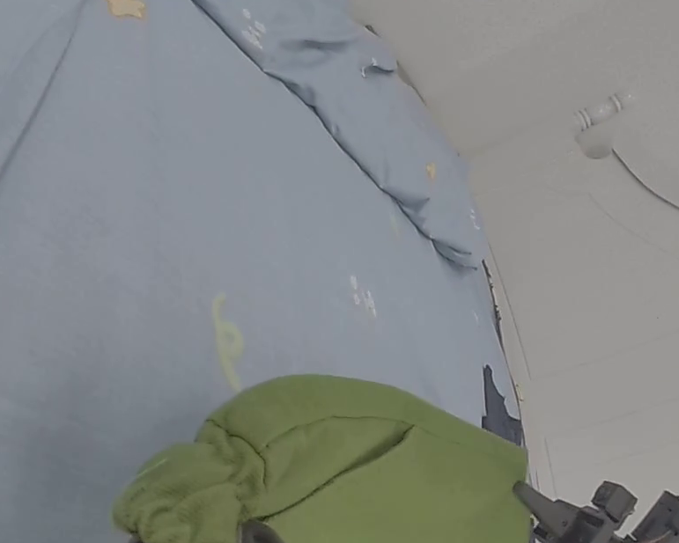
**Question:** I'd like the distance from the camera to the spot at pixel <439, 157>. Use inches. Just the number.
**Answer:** 29.7

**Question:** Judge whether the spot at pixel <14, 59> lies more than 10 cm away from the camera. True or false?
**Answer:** true

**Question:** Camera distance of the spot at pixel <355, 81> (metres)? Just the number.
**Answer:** 0.557

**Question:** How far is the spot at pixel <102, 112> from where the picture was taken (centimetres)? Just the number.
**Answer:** 20.6

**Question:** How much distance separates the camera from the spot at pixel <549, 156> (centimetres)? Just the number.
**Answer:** 126.8

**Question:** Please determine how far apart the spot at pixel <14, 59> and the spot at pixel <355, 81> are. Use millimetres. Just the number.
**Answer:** 448

